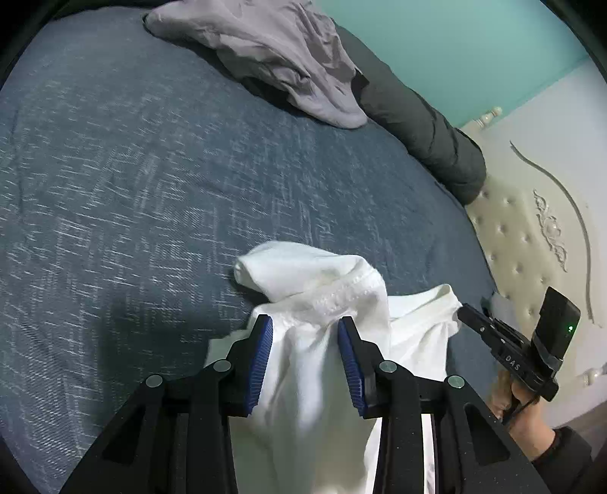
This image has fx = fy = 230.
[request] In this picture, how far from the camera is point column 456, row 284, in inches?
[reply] 17.9
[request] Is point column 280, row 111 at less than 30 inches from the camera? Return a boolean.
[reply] true
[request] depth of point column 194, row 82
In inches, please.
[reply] 7.4
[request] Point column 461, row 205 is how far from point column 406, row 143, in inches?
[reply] 17.8
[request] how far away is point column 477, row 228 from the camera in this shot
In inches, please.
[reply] 34.1
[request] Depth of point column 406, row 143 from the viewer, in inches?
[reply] 26.7
